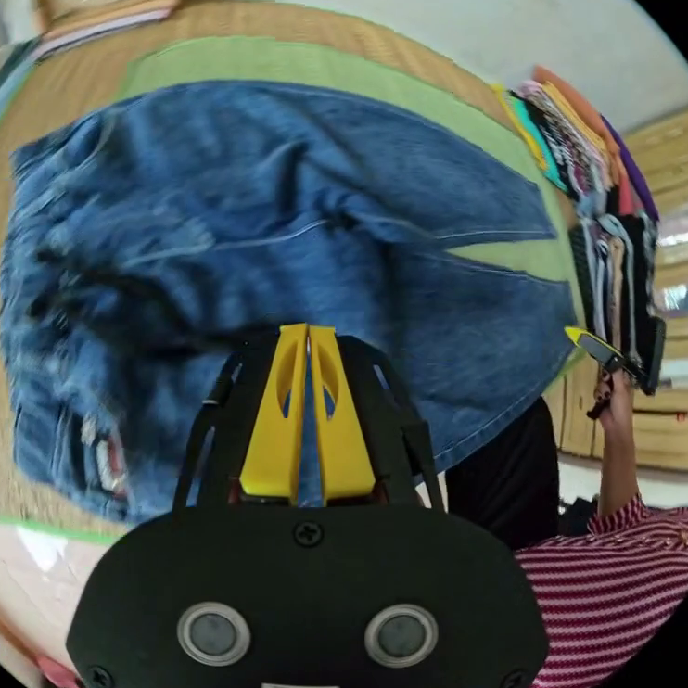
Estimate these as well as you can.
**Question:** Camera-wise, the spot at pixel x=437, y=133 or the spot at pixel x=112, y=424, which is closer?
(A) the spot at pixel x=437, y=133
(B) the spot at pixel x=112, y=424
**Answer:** B

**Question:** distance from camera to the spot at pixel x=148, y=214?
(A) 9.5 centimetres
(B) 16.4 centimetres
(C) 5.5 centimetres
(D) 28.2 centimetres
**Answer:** B

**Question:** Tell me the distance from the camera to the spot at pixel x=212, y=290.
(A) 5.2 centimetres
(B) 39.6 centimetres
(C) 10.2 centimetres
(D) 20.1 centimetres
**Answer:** D

